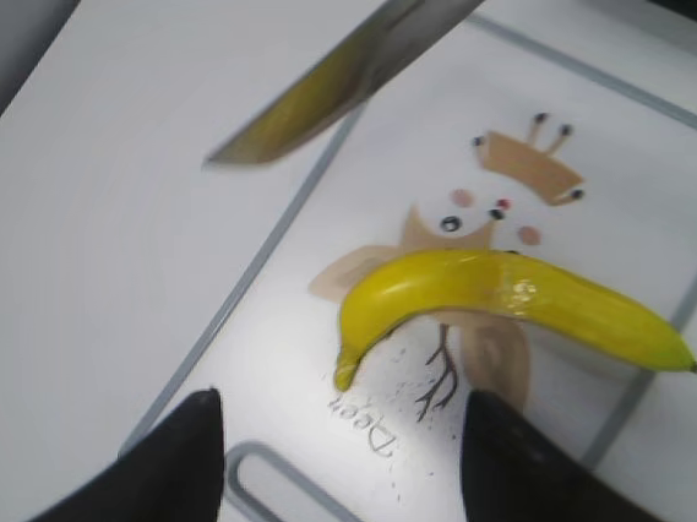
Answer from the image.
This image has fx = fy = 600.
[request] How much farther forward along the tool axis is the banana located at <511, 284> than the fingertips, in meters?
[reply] 0.195 meters from the fingertips.
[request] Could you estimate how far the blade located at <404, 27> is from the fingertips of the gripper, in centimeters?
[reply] Around 32.6 centimeters to the blade located at <404, 27>.
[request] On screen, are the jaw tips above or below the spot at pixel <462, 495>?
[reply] In the photo, the jaw tips are above the spot at pixel <462, 495>.
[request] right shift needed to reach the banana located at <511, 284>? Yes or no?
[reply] Yes
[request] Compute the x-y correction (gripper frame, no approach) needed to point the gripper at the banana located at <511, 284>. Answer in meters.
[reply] Go 0.092 meters right and 0.043 meters down.
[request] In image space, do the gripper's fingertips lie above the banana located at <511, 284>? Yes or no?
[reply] No.
